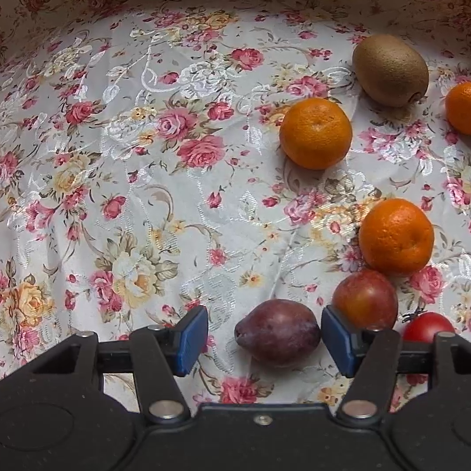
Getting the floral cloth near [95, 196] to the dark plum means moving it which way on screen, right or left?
Right
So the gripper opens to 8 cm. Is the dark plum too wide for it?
No
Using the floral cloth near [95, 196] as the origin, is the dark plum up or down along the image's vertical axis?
Down
